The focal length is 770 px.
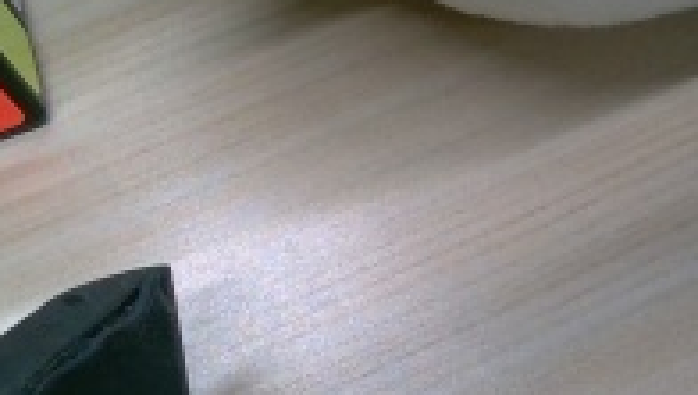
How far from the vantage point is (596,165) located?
0.11m

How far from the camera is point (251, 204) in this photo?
11.8cm

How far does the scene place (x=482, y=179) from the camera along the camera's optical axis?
0.11 m

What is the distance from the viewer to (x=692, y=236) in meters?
0.10

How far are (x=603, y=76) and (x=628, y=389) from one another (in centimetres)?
5.1

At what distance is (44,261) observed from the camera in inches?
4.63

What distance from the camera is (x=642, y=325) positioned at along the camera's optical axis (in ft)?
0.32

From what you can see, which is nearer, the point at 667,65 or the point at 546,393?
the point at 546,393

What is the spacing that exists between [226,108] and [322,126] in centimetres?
1.6

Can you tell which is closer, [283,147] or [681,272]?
[681,272]

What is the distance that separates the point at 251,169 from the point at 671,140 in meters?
0.06

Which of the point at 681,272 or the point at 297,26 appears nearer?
the point at 681,272

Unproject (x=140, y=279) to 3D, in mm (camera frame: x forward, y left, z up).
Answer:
(85, 21, -9)

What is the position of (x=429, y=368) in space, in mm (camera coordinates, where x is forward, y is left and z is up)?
(101, -11, -23)

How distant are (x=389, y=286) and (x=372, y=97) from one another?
1.28 inches

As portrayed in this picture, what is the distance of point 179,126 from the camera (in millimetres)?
126

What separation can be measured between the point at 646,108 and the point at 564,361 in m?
0.04

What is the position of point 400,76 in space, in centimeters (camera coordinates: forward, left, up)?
(12.5, -0.9, 1.9)

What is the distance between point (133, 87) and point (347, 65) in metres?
0.03

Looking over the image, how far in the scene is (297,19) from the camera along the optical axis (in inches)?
5.29

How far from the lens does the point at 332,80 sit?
127 mm
